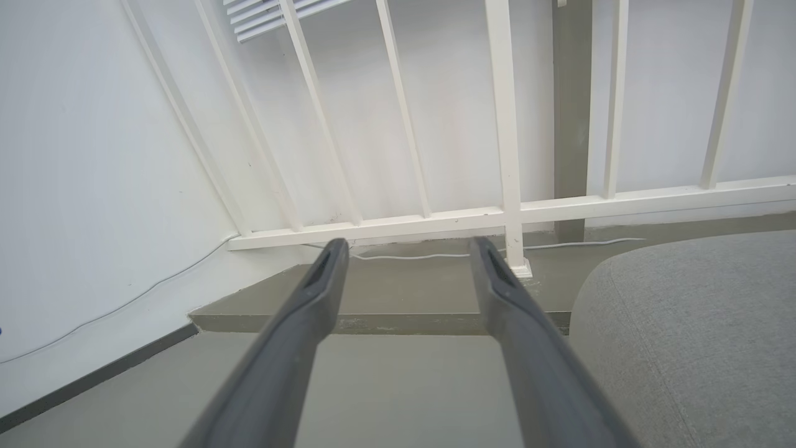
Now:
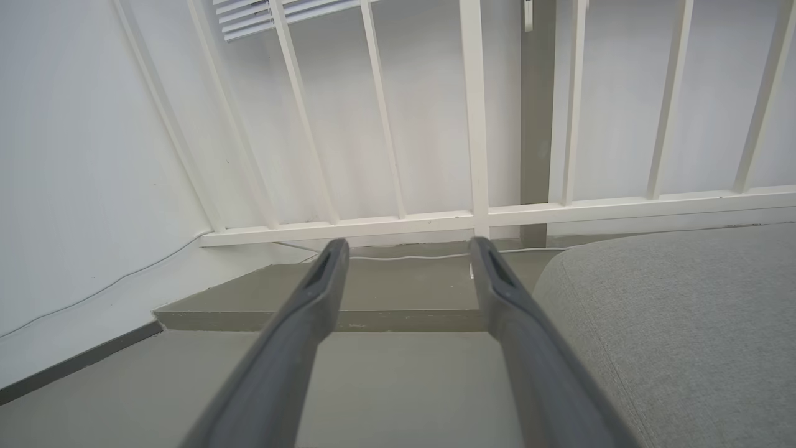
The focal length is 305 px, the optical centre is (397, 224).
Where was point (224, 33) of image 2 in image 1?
[236, 34]
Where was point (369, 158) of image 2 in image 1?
[390, 153]
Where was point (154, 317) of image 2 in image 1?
[190, 320]
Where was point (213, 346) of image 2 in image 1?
[245, 348]
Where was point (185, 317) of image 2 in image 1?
[218, 319]
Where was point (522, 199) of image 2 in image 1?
[558, 192]
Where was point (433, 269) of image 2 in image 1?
[462, 268]
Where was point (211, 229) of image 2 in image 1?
[238, 233]
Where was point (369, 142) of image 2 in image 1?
[390, 136]
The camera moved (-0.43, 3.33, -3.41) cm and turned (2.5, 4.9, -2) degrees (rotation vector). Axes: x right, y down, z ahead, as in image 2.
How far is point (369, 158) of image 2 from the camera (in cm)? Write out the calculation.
In image 1: (390, 153)
Lens distortion: small
Corrected for the turn = (390, 153) rotated by (-2.5, -4.9, 2) degrees = (366, 166)
Disparity in y = 166 - 158 = 8 px, too small to triangulate
Estimated depth ~ 98.9 cm
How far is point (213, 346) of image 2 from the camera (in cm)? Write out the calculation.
In image 1: (245, 348)
Lens distortion: small
Corrected for the turn = (245, 348) rotated by (-2.5, -4.9, 2) degrees = (203, 364)
Disparity in y = 364 - 346 = 18 px
Pixels from centre = 364 - 224 = 140 px
Depth = (focal length * move down - pixels from centre * move ahead) / disparity = (305 * 3.33 - 140 * (-3.41)) / 18 = (1015.65 - (-477.4)) / 18 = 1493.05 / 18 = 82.9 cm
